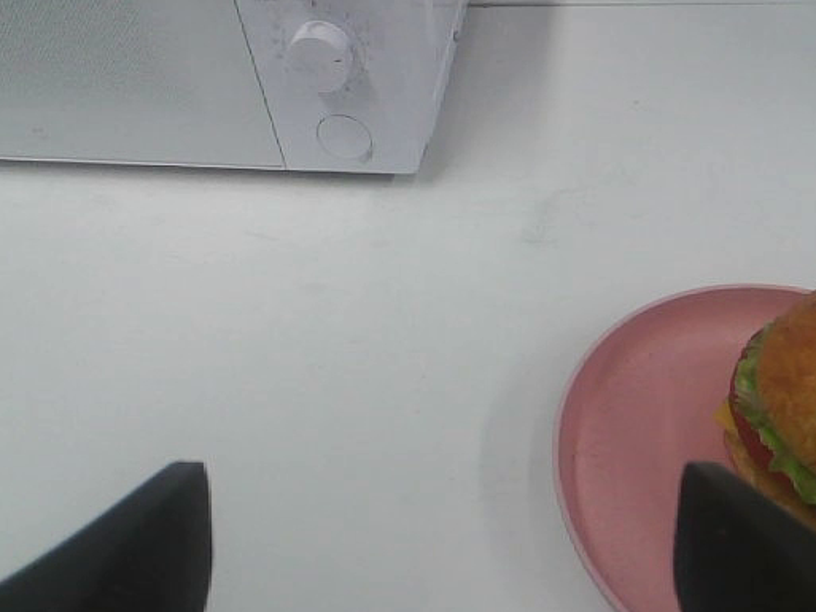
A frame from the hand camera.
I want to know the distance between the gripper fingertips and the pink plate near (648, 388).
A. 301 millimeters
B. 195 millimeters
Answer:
A
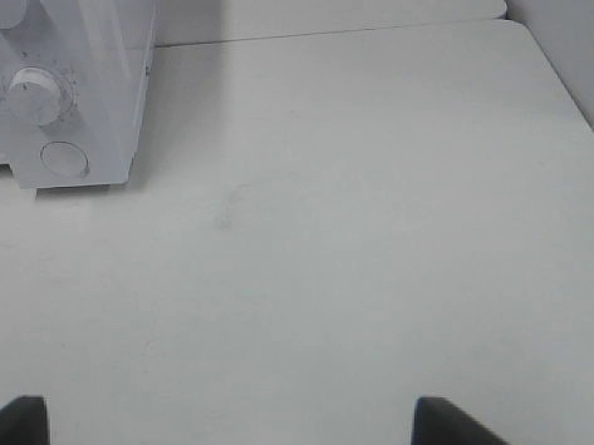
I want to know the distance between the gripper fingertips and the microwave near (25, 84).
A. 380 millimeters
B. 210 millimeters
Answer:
A
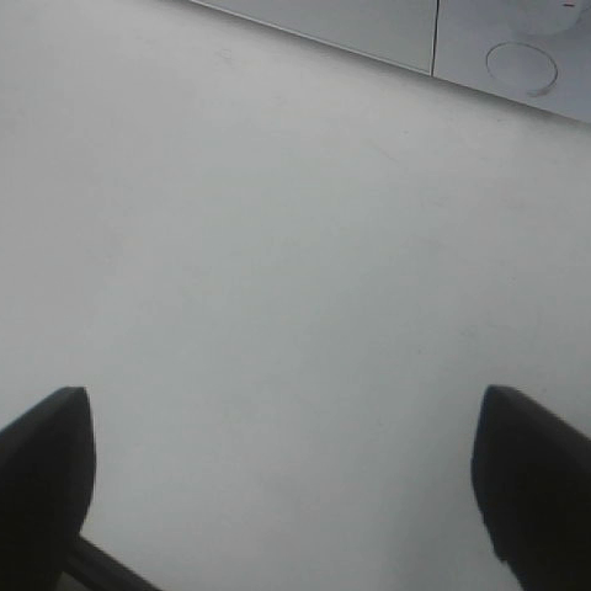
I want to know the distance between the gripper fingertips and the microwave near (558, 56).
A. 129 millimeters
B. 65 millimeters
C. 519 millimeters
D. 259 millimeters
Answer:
D
